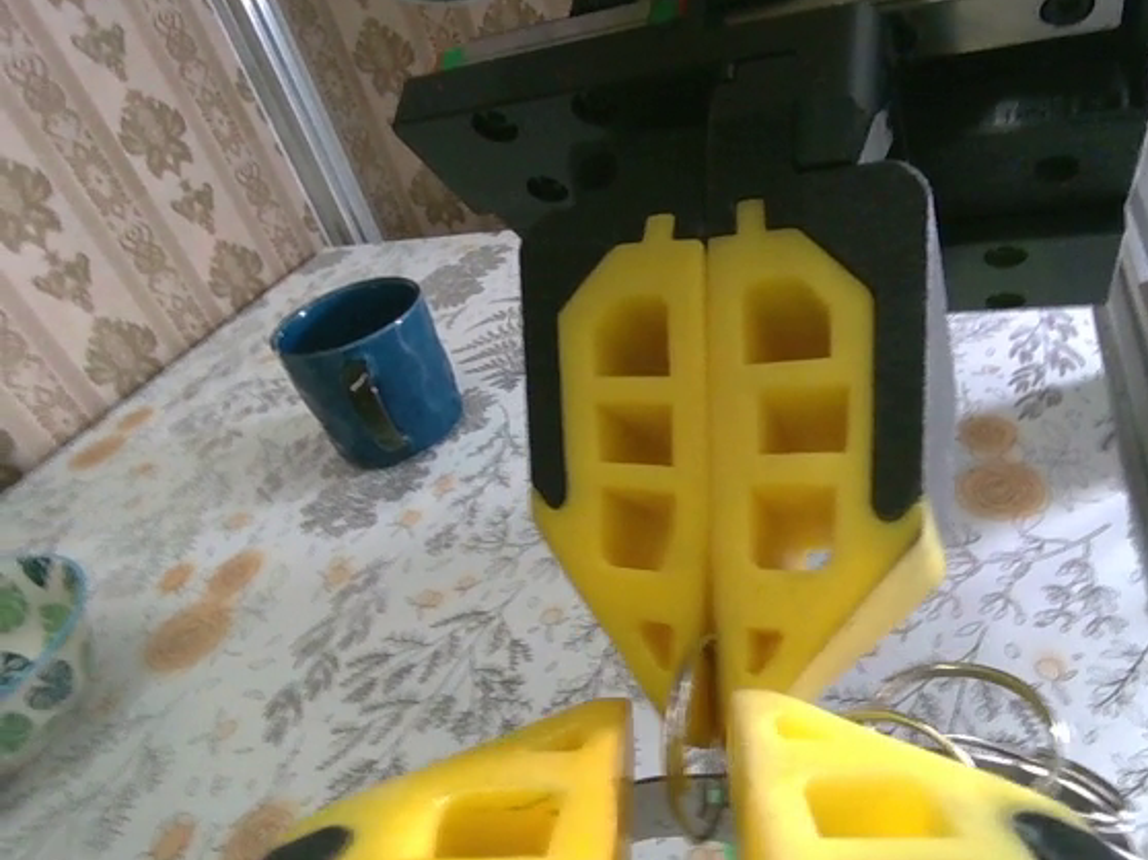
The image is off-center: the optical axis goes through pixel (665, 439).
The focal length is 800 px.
Estimate the camera-relative 3D coordinates of the blue mug. Units: millimetres. Axes: x forward, y left, z up.
Answer: 428, 162, 44
